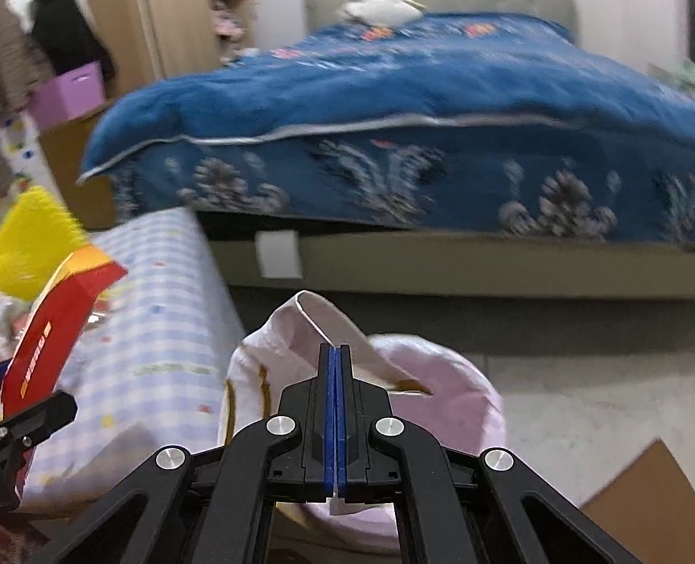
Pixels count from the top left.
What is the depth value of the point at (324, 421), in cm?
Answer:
8.5 centimetres
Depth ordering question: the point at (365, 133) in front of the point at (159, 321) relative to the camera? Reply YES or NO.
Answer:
NO
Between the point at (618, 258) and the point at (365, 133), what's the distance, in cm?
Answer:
56.2 centimetres
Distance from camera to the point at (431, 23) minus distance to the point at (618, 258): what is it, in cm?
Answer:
98.7 centimetres
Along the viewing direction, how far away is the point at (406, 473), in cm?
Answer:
6.6 centimetres
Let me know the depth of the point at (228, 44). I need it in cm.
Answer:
188.1 centimetres
